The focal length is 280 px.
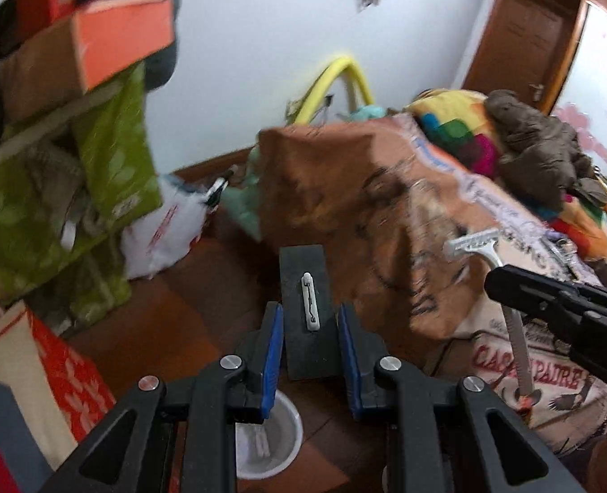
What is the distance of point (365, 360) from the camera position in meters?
0.08

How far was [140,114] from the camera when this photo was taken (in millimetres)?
352

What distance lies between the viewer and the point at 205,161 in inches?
40.98

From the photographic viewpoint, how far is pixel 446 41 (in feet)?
5.26

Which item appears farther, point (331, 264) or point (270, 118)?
point (270, 118)

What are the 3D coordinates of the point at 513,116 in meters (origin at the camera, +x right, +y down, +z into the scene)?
(0.649, -0.402, 0.593)

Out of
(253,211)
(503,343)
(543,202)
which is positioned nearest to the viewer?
(503,343)

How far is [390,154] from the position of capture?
0.40 meters

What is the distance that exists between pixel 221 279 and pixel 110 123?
55.5cm

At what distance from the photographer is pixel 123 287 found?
2.074 ft

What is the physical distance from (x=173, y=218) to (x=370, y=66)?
1347 millimetres

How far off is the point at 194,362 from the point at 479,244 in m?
0.66

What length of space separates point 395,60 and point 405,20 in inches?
11.74

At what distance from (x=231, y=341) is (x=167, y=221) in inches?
14.57

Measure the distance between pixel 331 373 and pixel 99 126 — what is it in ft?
1.40

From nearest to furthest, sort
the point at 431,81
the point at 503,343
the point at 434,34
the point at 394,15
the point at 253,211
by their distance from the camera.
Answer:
the point at 503,343, the point at 253,211, the point at 394,15, the point at 434,34, the point at 431,81

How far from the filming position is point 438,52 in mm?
1645

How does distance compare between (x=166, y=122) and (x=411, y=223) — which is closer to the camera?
(x=411, y=223)

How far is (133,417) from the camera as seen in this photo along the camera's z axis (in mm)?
55

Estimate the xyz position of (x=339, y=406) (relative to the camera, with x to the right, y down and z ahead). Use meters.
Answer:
(0.087, 0.398, 0.597)

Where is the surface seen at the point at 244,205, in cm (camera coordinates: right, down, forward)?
(-17.3, -12.2, 79.2)

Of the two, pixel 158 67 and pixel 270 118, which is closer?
pixel 158 67

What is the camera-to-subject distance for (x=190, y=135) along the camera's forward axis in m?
0.91
